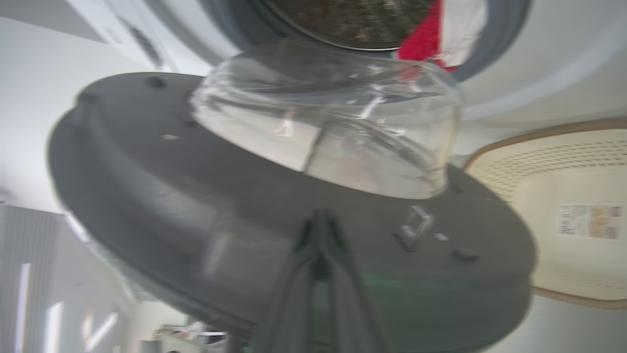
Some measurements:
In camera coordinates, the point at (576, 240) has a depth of 0.38 m.
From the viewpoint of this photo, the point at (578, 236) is 0.38 m away.
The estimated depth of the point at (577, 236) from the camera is 0.38 m.
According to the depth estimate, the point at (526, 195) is 0.41 m from the camera.
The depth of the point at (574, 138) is 0.34 m.
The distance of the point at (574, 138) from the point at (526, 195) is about 0.11 m.
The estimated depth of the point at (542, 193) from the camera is 0.39 m.
